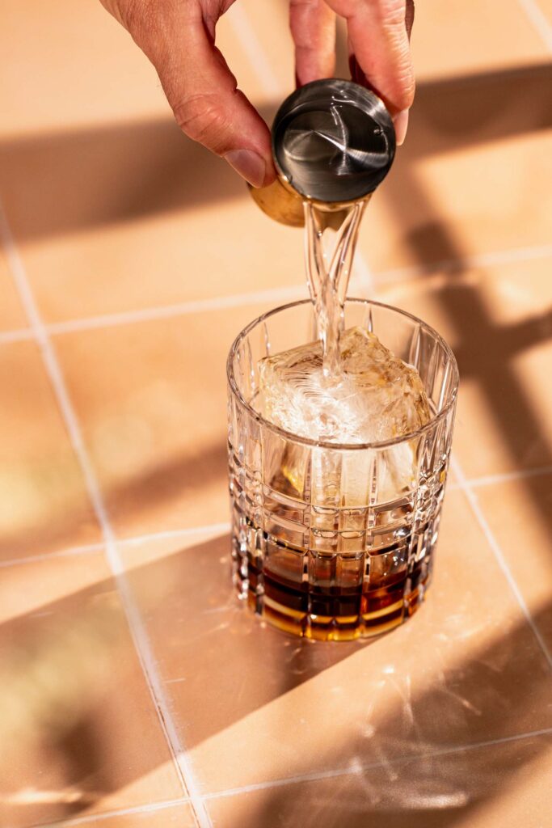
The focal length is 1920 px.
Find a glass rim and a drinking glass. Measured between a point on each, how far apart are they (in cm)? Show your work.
Glass rim: at (323, 442), depth ≈ 62.9 cm
Drinking glass: at (337, 492), depth ≈ 65.1 cm
Offset in the image plane ≈ 1.8 cm
Depth offset = 65.1 − 62.9 = 2.2 cm
Distance = √(offset in the image plane² + depth offset²) = √(1.8² + 2.2²) = 2.8 cm
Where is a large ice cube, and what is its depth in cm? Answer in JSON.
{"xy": [346, 418], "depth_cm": 66.3}
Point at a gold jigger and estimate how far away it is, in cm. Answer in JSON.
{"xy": [294, 203], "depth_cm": 69.4}
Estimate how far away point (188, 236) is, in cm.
87.1
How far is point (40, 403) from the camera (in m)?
0.78
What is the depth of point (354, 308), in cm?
70.0
